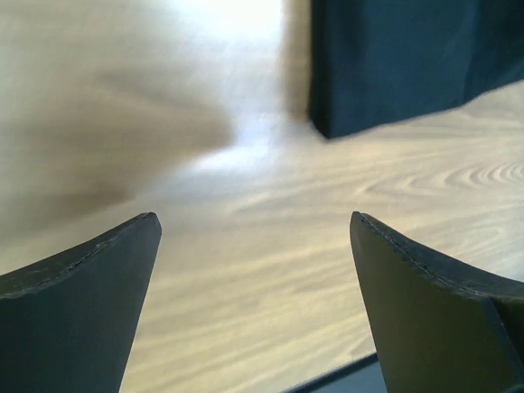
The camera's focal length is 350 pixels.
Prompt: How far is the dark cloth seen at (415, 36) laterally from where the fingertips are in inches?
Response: Right: 3.5 inches

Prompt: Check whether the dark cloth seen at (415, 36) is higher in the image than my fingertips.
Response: Yes

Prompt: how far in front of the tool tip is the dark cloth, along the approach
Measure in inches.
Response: Roughly 4.2 inches

